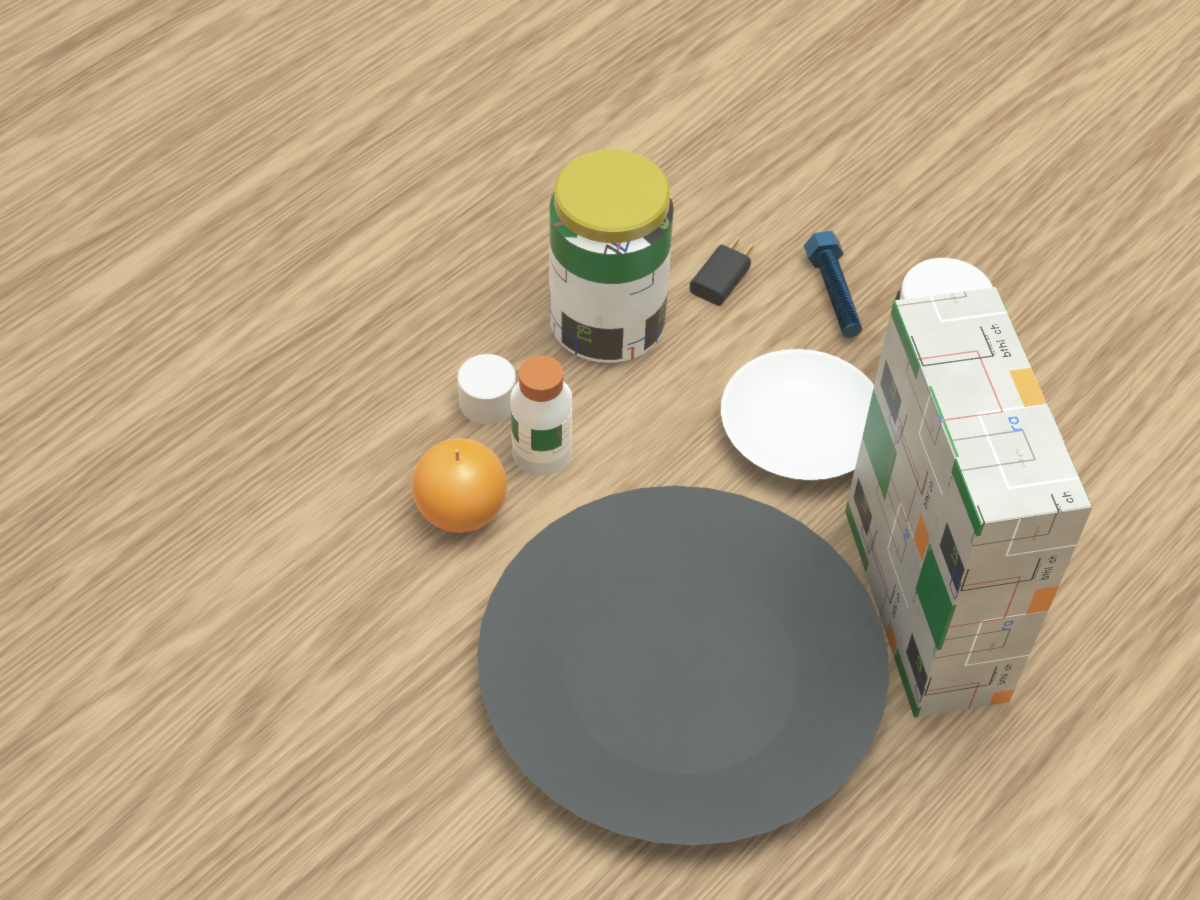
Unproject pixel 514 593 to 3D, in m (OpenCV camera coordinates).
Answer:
(-0.056, 0.095, 1.163)

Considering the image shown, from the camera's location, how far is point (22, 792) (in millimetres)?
1092

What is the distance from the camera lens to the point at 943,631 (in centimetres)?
104.9

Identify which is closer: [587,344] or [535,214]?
[587,344]

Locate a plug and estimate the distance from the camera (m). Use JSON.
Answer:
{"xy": [721, 273], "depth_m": 1.342}

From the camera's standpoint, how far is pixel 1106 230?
1400 mm

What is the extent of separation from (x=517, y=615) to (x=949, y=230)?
0.497 meters

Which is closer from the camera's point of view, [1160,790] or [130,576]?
[1160,790]

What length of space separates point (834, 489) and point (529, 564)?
0.748ft

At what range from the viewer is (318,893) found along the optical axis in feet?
3.467

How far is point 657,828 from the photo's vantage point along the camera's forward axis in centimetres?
106.5

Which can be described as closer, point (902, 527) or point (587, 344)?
point (902, 527)

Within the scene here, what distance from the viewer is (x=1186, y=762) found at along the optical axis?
1121mm

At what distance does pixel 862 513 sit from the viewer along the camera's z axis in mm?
1187

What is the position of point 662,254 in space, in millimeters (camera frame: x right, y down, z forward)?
(44, -137, 1235)

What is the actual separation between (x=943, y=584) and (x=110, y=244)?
0.712m

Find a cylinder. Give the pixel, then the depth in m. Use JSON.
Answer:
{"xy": [486, 388], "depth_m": 1.251}

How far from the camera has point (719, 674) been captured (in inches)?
45.17

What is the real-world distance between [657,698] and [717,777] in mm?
67
